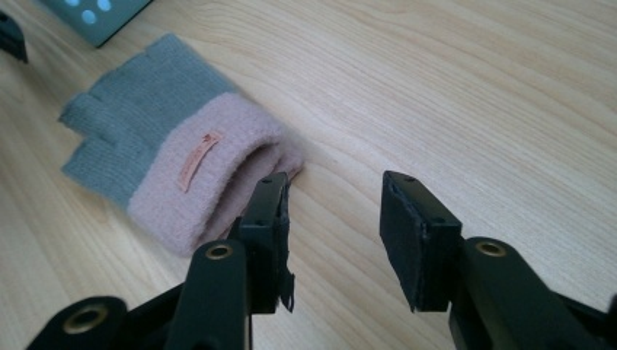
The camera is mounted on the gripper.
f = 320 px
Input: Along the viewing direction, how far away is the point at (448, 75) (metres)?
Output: 0.192 metres
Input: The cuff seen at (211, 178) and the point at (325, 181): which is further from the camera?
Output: the point at (325, 181)
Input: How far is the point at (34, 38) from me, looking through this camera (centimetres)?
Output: 27.3 centimetres
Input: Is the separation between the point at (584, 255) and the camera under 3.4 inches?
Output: no
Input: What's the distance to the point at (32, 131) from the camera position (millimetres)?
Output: 230 millimetres
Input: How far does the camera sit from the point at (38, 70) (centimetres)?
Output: 25.6 centimetres
